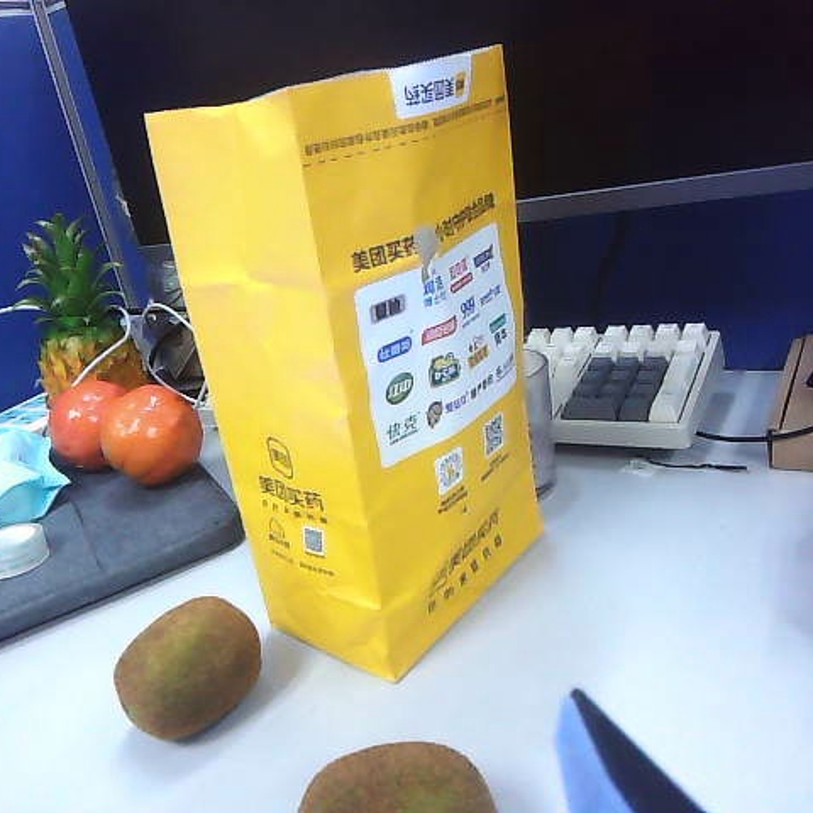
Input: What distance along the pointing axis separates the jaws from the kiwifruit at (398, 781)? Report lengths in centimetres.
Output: roughly 9.7 centimetres
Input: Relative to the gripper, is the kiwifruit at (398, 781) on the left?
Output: no
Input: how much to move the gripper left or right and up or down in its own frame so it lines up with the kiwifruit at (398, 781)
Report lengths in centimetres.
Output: 2.8 centimetres to the right and 16.8 centimetres down
